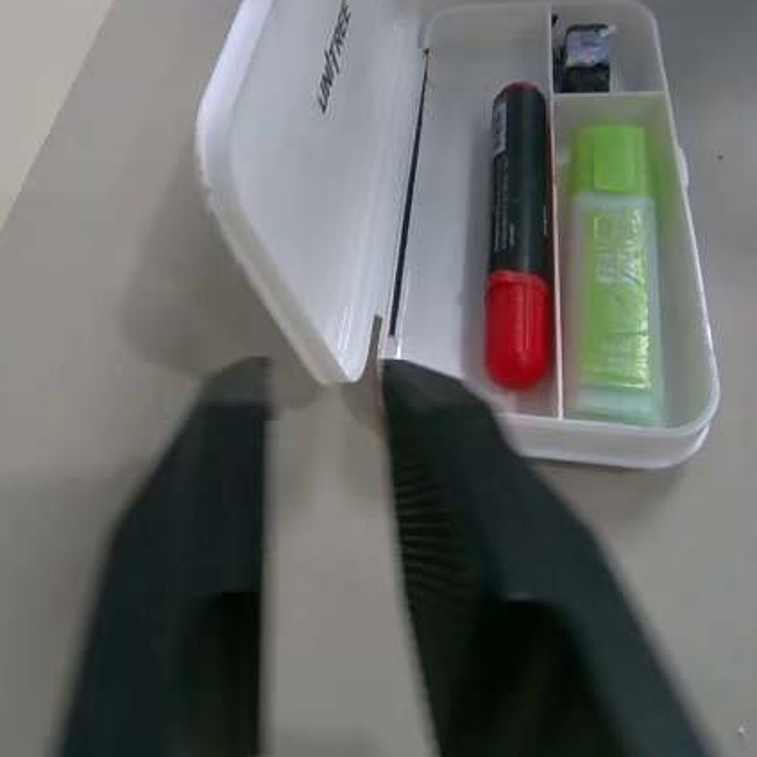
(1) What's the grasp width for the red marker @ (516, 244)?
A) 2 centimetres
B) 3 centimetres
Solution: A
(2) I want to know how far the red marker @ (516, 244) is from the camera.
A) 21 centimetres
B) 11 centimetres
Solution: A
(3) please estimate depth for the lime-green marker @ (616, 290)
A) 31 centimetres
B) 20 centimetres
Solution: B
